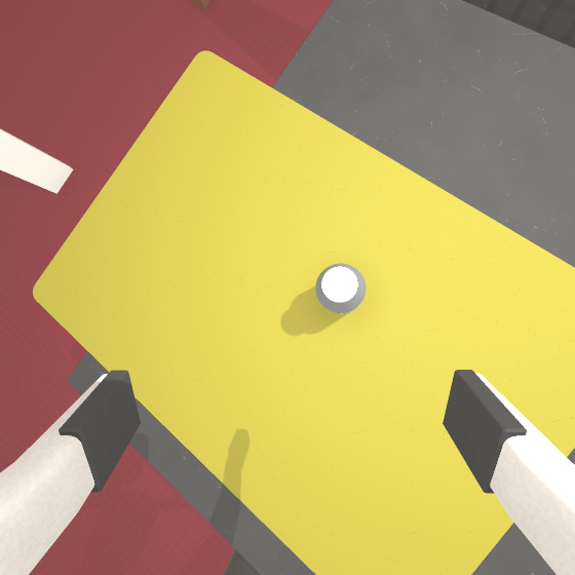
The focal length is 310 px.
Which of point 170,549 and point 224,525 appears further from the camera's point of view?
point 170,549

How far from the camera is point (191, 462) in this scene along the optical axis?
1.266ft

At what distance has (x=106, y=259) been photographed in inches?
17.17

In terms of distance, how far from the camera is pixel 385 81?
15.11 inches

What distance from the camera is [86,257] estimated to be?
0.442m

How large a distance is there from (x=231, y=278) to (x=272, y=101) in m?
0.244

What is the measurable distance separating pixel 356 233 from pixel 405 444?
246 millimetres

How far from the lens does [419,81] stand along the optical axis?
0.376 m

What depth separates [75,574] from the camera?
1.259m

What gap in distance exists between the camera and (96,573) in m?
1.243

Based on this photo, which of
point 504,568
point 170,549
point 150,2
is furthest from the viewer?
point 150,2

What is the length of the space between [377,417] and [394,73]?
16.45 inches

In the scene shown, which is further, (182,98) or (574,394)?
(182,98)

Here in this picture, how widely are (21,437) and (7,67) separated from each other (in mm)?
1843

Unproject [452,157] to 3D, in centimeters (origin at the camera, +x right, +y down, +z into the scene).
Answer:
(19.4, -15.3, 36.0)

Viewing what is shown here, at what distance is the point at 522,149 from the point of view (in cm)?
34.7

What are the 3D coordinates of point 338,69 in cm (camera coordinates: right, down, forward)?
(6.6, -28.3, 39.7)
